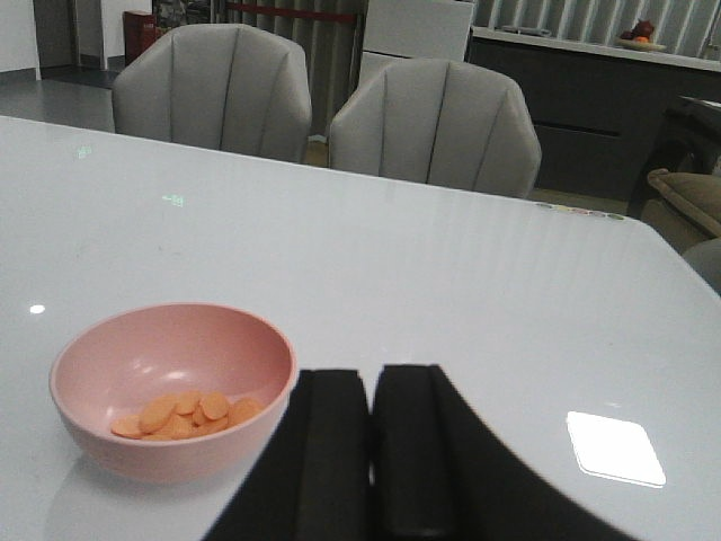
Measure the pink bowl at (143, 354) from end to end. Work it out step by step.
True span: about 12.8 cm
Endpoints: (63, 422), (295, 359)
Span in the image = sqrt((295 - 63)^2 + (422 - 359)^2) = 240 px
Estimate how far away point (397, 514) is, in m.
0.081
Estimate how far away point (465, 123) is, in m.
1.269
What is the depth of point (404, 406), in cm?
10.4
